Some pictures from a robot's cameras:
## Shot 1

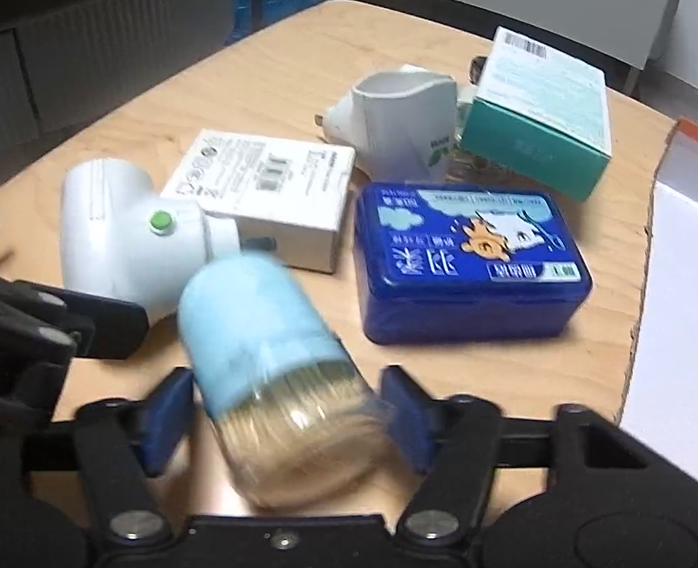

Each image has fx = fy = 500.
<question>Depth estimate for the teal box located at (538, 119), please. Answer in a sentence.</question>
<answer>Measured from the camera, the teal box located at (538, 119) is 205 mm away.</answer>
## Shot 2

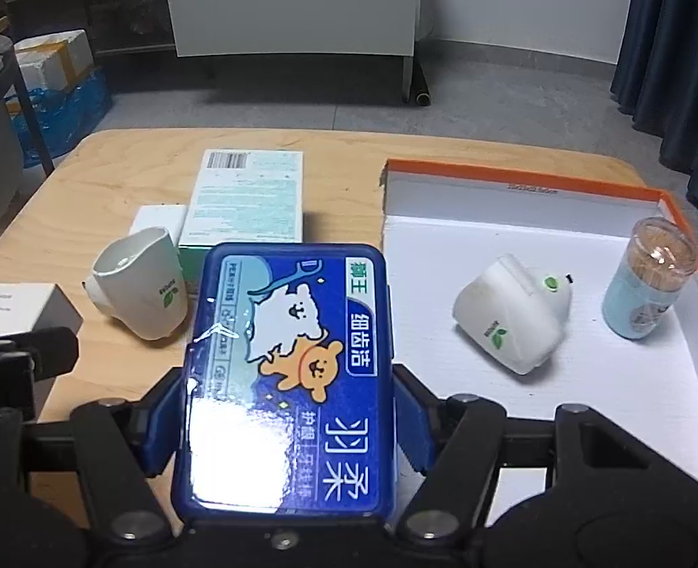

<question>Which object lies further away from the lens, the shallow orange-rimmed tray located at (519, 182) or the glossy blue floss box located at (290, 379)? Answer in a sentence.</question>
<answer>Of the shallow orange-rimmed tray located at (519, 182) and the glossy blue floss box located at (290, 379), the one farther from the camera is the shallow orange-rimmed tray.</answer>
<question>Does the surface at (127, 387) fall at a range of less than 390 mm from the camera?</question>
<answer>Yep</answer>
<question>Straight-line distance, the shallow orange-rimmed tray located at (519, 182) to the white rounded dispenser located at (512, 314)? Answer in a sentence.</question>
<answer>Between the shallow orange-rimmed tray located at (519, 182) and the white rounded dispenser located at (512, 314), the distance is 132 mm.</answer>
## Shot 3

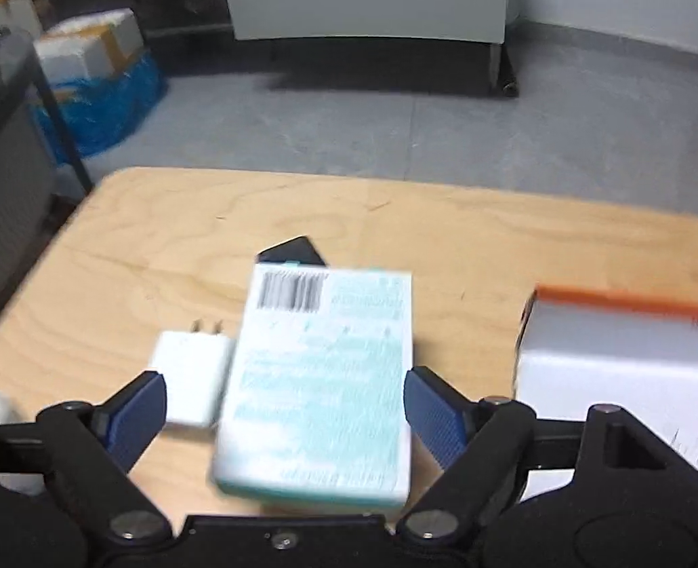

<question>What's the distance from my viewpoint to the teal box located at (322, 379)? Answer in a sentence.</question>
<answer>The distance from the camera to the teal box located at (322, 379) comes out to 184 mm.</answer>
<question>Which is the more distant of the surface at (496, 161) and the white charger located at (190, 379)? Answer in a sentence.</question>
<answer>Given the surface at (496, 161) and the white charger located at (190, 379), the farther one from the lens is the surface at (496, 161).</answer>
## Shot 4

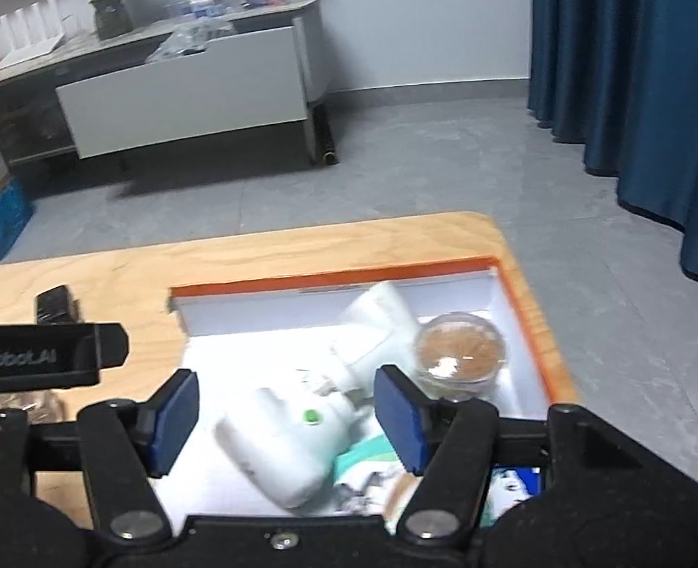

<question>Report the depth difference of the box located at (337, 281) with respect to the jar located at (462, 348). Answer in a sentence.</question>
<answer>The depth of the box located at (337, 281) exceeds that of the jar located at (462, 348) by 91 mm.</answer>
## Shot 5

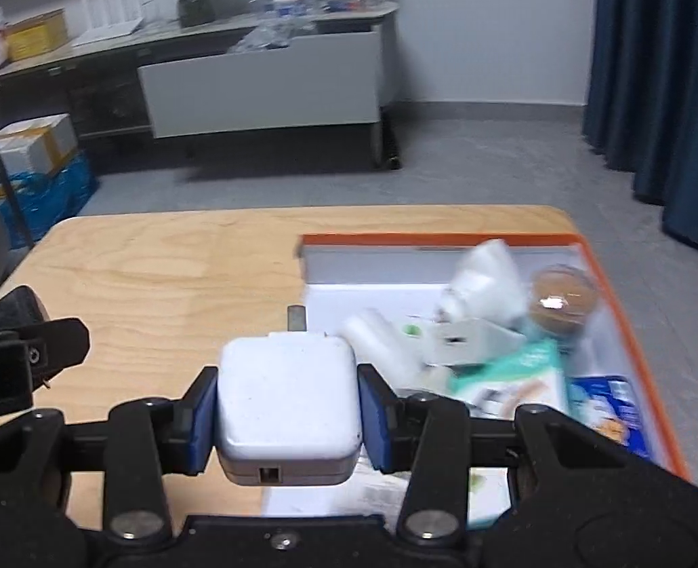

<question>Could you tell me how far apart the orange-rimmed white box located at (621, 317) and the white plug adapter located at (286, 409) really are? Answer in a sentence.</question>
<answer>As the crow flies, the orange-rimmed white box located at (621, 317) to the white plug adapter located at (286, 409) is 282 mm.</answer>
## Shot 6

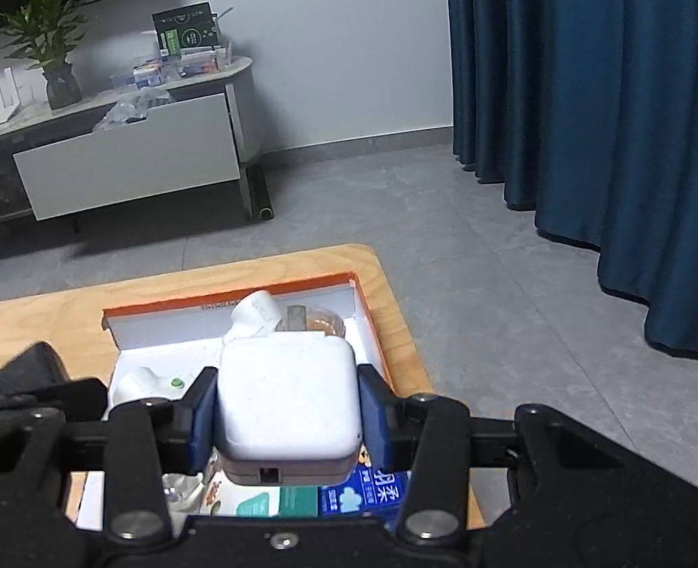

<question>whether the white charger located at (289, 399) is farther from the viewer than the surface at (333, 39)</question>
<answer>Nope</answer>
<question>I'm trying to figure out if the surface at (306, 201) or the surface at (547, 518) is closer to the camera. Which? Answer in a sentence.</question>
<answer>Looking at the surface at (306, 201) and the surface at (547, 518), what sits nearer the lens is the surface at (547, 518).</answer>
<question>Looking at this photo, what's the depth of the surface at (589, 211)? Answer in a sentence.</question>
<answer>Seen from the camera, the surface at (589, 211) lies at a depth of 1140 mm.</answer>
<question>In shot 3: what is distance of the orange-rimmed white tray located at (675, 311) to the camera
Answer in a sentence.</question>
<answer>The estimated depth of the orange-rimmed white tray located at (675, 311) from the camera is 209 mm.</answer>
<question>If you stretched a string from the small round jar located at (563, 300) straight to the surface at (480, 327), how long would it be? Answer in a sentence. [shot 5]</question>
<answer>The distance from the small round jar located at (563, 300) to the surface at (480, 327) is 55 mm.</answer>
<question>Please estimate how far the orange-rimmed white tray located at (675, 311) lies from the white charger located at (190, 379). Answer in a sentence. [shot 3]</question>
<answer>Between the orange-rimmed white tray located at (675, 311) and the white charger located at (190, 379), the distance is 233 mm.</answer>
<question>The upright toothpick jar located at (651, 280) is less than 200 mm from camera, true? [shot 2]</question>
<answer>Nope</answer>
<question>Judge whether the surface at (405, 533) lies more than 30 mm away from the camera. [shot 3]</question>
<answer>Yep</answer>
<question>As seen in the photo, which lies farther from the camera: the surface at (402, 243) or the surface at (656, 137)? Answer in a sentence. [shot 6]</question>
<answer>As for the surface at (402, 243) and the surface at (656, 137), the farther away is the surface at (402, 243).</answer>
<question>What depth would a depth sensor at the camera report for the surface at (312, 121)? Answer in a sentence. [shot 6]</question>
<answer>The distance from the camera to the surface at (312, 121) is 1710 mm.</answer>
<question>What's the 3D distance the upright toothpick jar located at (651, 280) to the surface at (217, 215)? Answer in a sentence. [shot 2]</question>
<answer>The estimated distance from the surface at (217, 215) to the upright toothpick jar located at (651, 280) is 259 mm.</answer>
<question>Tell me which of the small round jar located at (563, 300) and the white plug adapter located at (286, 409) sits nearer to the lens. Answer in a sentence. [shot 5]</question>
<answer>Of the small round jar located at (563, 300) and the white plug adapter located at (286, 409), the camera is closer to the white plug adapter.</answer>
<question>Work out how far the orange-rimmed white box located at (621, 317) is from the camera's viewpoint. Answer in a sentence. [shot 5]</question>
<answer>The orange-rimmed white box located at (621, 317) is at a depth of 311 mm.</answer>
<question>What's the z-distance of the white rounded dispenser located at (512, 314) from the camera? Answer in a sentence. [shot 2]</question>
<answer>The depth at the white rounded dispenser located at (512, 314) is 256 mm.</answer>
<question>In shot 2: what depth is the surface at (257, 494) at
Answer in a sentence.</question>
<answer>The image puts the surface at (257, 494) at a depth of 100 mm.</answer>
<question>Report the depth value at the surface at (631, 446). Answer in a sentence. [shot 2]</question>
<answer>The image puts the surface at (631, 446) at a depth of 75 mm.</answer>
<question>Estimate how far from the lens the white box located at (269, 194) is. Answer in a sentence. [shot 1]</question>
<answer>From where the picture was taken, the white box located at (269, 194) is about 194 mm away.</answer>
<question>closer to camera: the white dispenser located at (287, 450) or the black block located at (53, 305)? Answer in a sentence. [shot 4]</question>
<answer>Weighing the white dispenser located at (287, 450) against the black block located at (53, 305) for camera distance, the nearer is the white dispenser.</answer>
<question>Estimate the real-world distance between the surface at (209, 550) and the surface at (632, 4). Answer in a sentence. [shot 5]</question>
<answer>Measured point to point, the surface at (209, 550) and the surface at (632, 4) are 1525 mm apart.</answer>
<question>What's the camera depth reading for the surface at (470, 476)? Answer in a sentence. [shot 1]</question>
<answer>From where the picture was taken, the surface at (470, 476) is about 70 mm away.</answer>
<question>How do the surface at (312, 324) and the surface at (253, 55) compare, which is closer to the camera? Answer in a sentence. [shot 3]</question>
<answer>Comparing the surface at (312, 324) and the surface at (253, 55), the smaller distance from the camera belongs to the surface at (312, 324).</answer>
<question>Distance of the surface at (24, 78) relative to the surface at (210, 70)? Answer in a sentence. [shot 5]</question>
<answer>Between the surface at (210, 70) and the surface at (24, 78), the distance is 675 mm.</answer>
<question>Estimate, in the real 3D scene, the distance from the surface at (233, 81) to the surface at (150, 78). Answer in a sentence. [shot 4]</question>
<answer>A string stretched from the surface at (233, 81) to the surface at (150, 78) would measure 199 mm.</answer>
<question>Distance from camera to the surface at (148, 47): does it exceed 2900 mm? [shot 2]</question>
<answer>Nope</answer>
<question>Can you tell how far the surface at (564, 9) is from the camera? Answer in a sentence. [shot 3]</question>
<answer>The depth at the surface at (564, 9) is 1249 mm.</answer>
